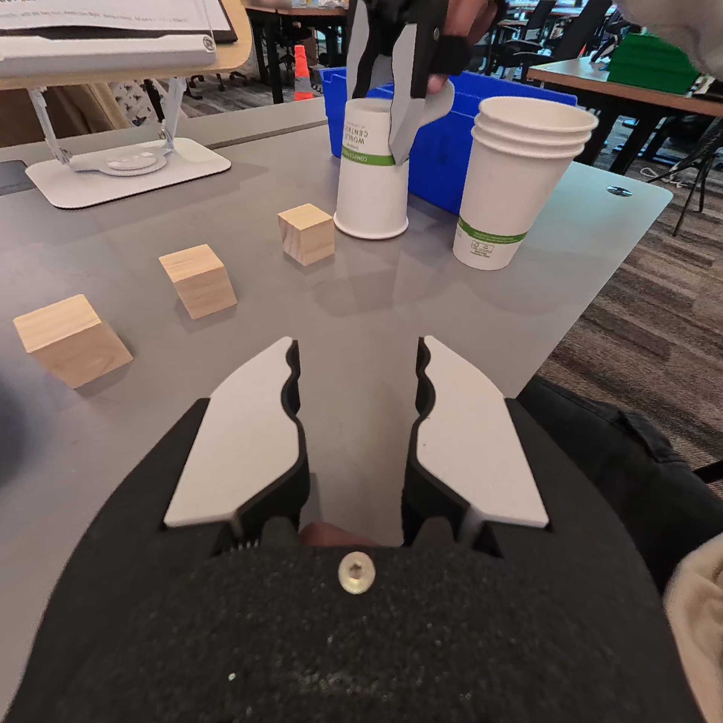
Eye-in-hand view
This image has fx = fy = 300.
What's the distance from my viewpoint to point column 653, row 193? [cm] 47 cm
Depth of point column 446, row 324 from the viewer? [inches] 10 in
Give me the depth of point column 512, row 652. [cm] 4 cm
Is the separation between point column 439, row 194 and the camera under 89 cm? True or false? true
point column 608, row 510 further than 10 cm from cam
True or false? false
